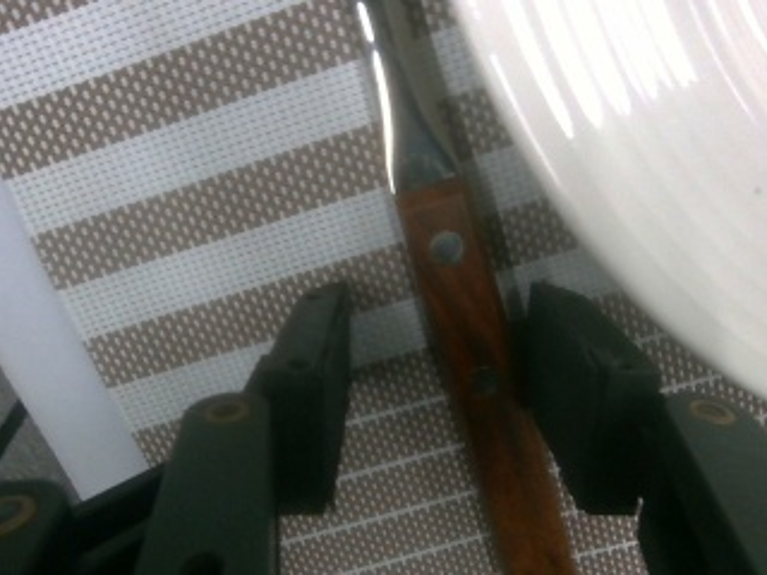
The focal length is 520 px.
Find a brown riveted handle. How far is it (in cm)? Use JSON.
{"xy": [454, 279], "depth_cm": 9.0}
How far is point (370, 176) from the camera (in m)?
0.098
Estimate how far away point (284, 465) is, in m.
0.069
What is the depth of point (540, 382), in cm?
8.4
